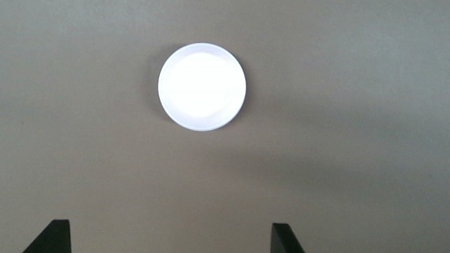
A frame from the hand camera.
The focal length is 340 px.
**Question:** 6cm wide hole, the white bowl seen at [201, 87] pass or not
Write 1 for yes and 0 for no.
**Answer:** 0

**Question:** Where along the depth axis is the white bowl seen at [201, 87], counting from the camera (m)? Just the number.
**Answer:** 0.505

